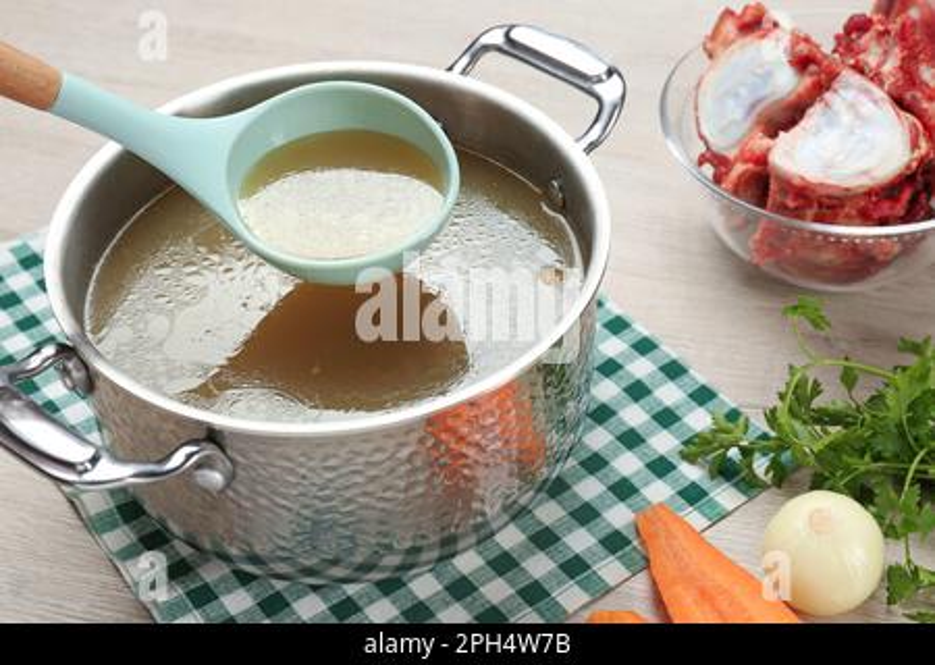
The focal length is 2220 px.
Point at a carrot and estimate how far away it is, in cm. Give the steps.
Position in the image: (701, 576)
Edge pixels: (636, 524), (796, 622)
Span in the image = √((796 - 636)² + (622 - 524)²) = 188 px
True span ≈ 8.7 cm
Depth = focal length × true span / span in the image = 2220 × 8.7 / 188 = 102.7 cm
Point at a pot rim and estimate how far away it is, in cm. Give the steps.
Position in the image: (372, 418)
Edge pixels: (48, 298), (609, 219)
Span in the image = √((609 - 48)² + (298 - 219)²) = 567 px
True span ≈ 26.1 cm
Depth = focal length × true span / span in the image = 2220 × 26.1 / 567 = 102.2 cm
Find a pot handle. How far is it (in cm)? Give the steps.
Position in the image: (557, 67)
Edge pixels: (485, 32), (622, 104)
Span in the image = √((622 - 485)² + (104 - 32)²) = 155 px
True span ≈ 8.0 cm
Depth = focal length × true span / span in the image = 2220 × 8.0 / 155 = 114.6 cm
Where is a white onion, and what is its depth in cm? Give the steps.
Position in the image: (825, 551)
Edge pixels: (796, 497), (855, 607)
Span in the image = √((855 - 796)² + (607 - 497)²) = 125 px
True span ≈ 5.7 cm
Depth = focal length × true span / span in the image = 2220 × 5.7 / 125 = 101.2 cm
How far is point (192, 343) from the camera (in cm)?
105.4
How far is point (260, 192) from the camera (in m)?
1.093
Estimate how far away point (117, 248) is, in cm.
111.6
